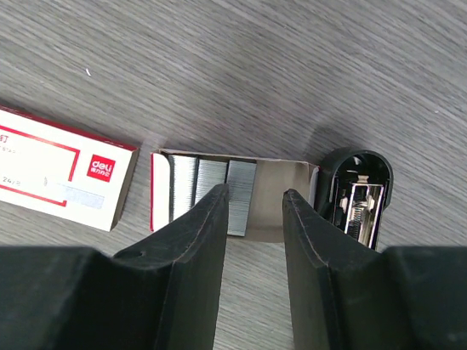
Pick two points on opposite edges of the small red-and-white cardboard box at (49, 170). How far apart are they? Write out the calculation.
True span ≈ 4.0 cm
Endpoints: (38, 211), (63, 125)
Apparent span = sqrt((63 - 38)^2 + (211 - 125)^2) = 90 px
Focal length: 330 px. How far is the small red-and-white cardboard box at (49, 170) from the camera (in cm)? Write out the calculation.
Distance = focal length * true span / apparent span = 330 * 4.0 / 90 = 14.7 cm
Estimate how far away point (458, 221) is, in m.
0.17
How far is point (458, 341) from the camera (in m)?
0.03
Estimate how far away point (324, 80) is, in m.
0.15
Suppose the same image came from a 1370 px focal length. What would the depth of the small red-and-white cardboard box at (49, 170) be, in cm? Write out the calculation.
Distance = focal length * true span / apparent span = 1370 * 4.0 / 90 = 60.9 cm
